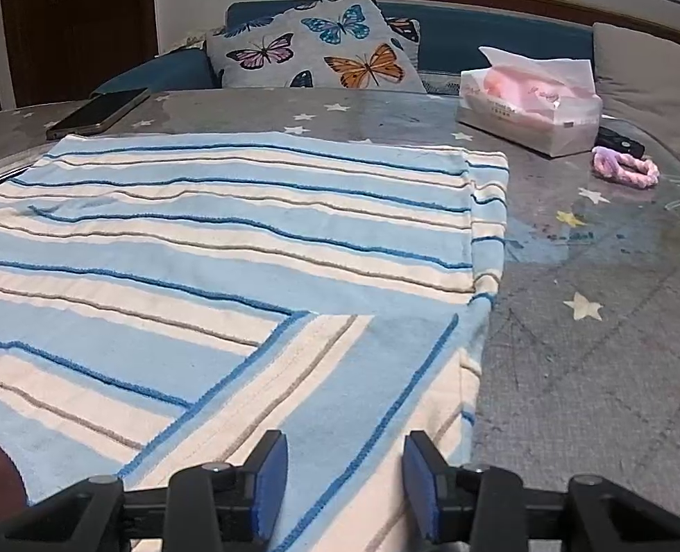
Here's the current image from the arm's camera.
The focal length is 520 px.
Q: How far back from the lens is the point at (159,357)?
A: That's 204 mm.
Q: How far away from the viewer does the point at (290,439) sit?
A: About 168 mm from the camera.
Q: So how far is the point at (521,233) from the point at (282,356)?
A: About 187 mm.
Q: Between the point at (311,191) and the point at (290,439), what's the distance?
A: Roughly 207 mm in a straight line.
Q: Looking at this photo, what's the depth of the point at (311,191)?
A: I'd estimate 342 mm.
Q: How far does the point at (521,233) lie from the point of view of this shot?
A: The point at (521,233) sits about 312 mm away.
